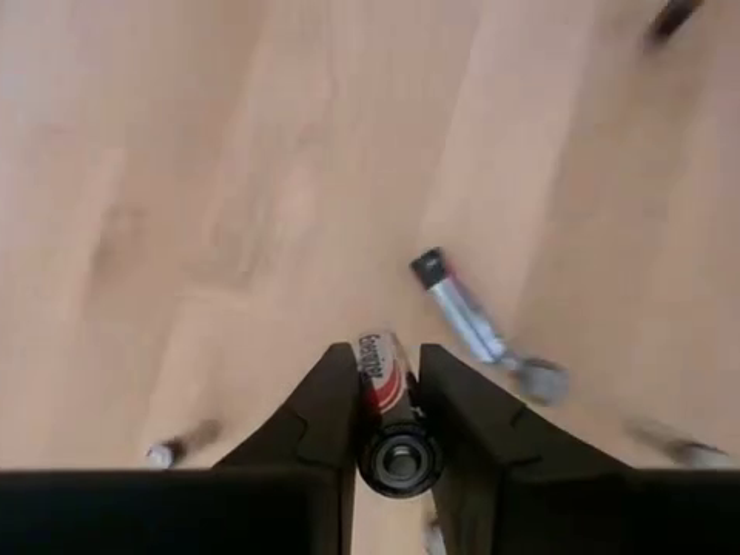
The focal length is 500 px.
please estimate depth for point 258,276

21.7 cm

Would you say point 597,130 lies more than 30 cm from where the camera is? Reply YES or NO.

NO

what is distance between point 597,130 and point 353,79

10.5 cm

